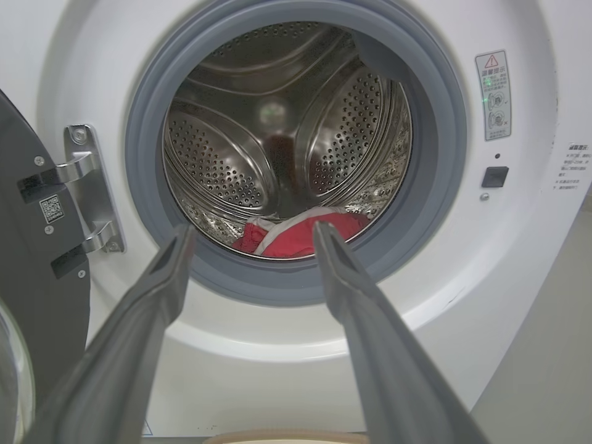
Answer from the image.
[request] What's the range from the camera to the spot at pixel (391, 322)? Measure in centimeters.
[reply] The camera is 6.8 centimeters from the spot at pixel (391, 322).
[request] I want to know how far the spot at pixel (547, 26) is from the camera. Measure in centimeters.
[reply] The spot at pixel (547, 26) sits about 25.3 centimeters away.
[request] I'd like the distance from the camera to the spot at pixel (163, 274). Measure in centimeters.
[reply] The camera is 8.4 centimeters from the spot at pixel (163, 274).
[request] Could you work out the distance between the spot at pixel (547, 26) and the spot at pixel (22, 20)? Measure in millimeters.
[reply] About 420 millimeters apart.
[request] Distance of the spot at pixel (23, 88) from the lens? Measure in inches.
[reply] Approximately 8.8 inches.
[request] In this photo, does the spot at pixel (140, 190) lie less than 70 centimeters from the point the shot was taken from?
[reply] Yes.
